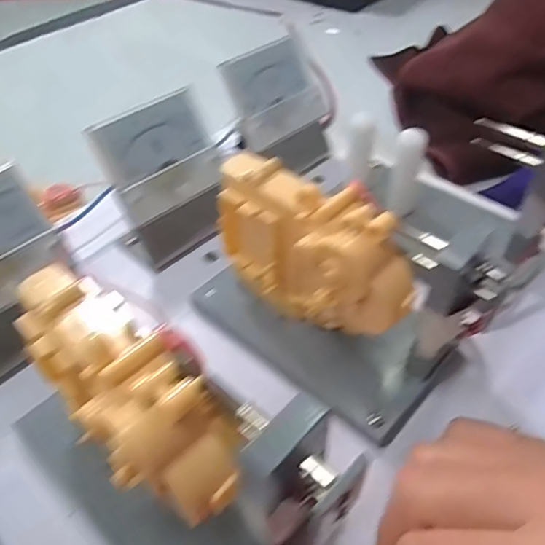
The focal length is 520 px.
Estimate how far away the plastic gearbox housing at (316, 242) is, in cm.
22.7
